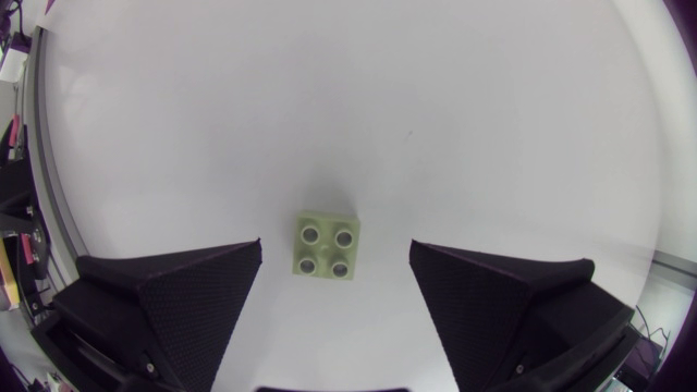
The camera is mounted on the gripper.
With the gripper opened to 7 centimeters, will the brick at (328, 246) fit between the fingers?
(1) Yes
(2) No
(1)
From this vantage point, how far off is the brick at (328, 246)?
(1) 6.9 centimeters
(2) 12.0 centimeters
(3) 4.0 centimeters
(2)
